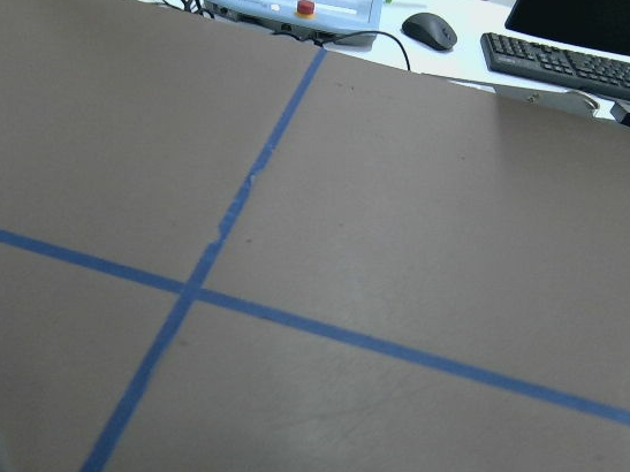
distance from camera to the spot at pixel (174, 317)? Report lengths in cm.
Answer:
32.3 cm
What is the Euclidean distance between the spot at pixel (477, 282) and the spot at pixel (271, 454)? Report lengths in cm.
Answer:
20.1 cm
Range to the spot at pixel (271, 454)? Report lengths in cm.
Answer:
27.3 cm
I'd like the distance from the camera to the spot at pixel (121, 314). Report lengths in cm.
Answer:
31.8 cm
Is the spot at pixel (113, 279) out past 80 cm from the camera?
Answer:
No
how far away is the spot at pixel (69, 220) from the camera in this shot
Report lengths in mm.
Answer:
365 mm
